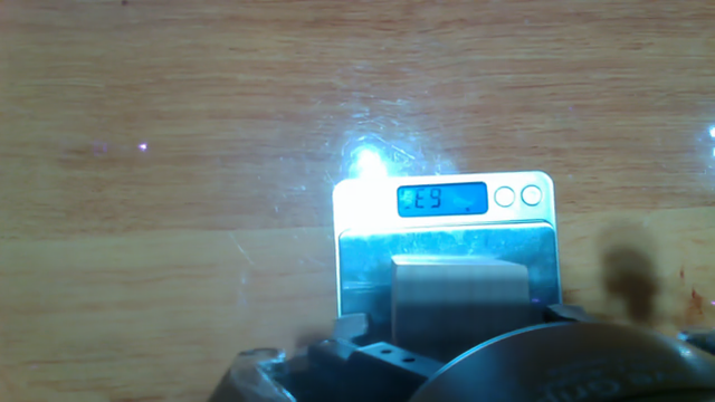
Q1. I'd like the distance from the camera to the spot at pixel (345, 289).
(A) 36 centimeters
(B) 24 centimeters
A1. B

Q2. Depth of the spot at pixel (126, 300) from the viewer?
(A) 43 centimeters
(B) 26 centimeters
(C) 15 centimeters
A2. B

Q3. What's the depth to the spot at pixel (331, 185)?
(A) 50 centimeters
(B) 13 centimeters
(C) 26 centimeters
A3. C

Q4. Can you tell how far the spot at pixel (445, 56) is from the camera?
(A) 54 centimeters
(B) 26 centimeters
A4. B

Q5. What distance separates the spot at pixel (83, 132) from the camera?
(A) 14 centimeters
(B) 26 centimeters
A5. B

